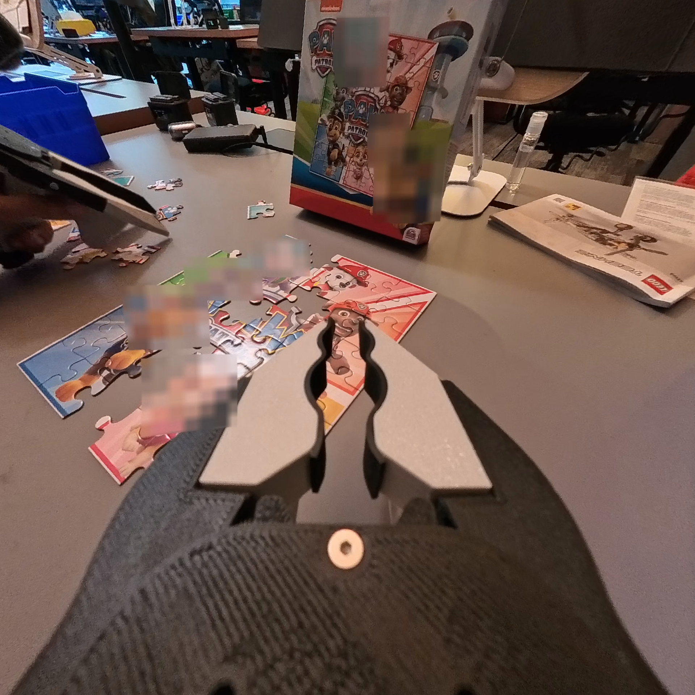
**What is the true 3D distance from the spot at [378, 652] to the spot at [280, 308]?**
0.247 m

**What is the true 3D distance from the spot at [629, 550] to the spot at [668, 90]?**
1.855 m

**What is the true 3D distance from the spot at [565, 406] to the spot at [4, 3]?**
1.614 m

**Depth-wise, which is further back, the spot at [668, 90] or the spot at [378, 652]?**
The spot at [668, 90]

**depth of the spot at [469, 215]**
0.371 m

